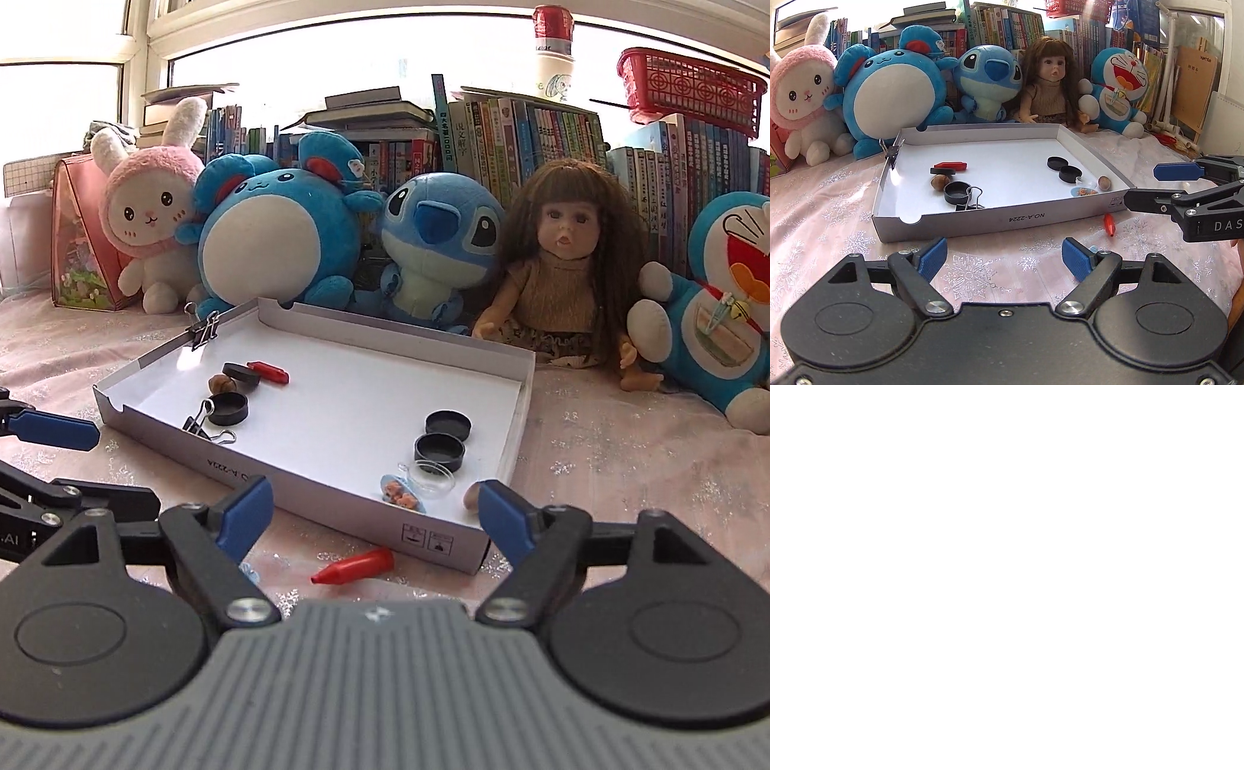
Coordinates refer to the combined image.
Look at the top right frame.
Find the distance between the shallow white box @ (x=976, y=221) and the spot at (x=838, y=228).
Answer: It's about 15.8 cm.
Distance of the spot at (x=1105, y=101) relative to the pink cloth @ (x=823, y=212)?
Answer: It comes to 60.5 cm.
The spot at (x=850, y=188) from the spot at (x=872, y=178), distance?
Answer: About 3.8 cm, straight-line.
Tell me the distance from the camera to the spot at (x=1095, y=49).
Answer: Maybe 55.5 cm.
From the camera's point of view, how much farther is the shallow white box @ (x=976, y=221) than the spot at (x=1013, y=344)?
Answer: by 16.1 cm
